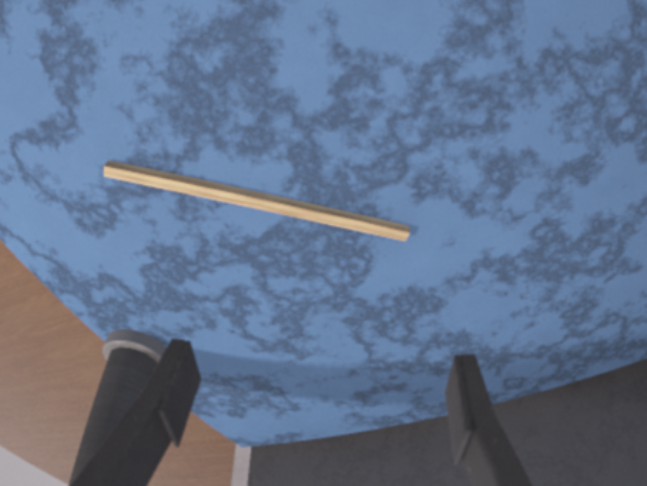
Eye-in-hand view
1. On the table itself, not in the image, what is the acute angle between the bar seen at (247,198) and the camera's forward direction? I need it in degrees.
78°.
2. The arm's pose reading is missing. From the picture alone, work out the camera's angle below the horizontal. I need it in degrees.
47°.
